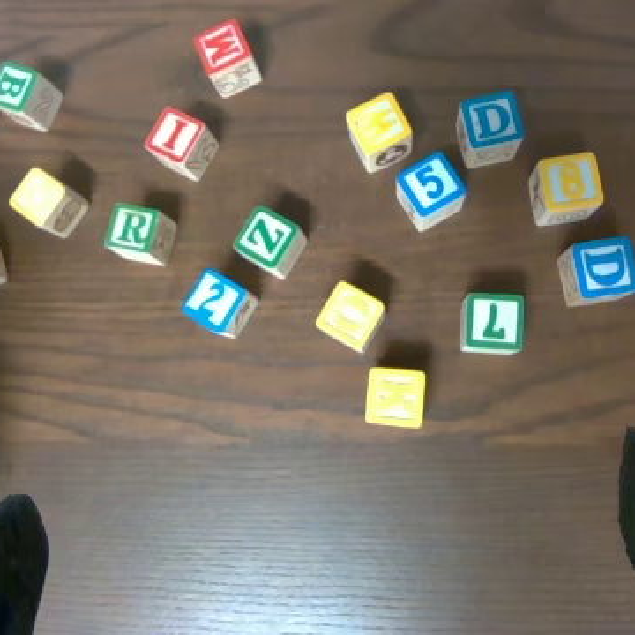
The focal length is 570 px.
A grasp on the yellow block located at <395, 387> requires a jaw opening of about 3.0 cm.
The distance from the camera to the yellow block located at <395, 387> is 31.1 cm.
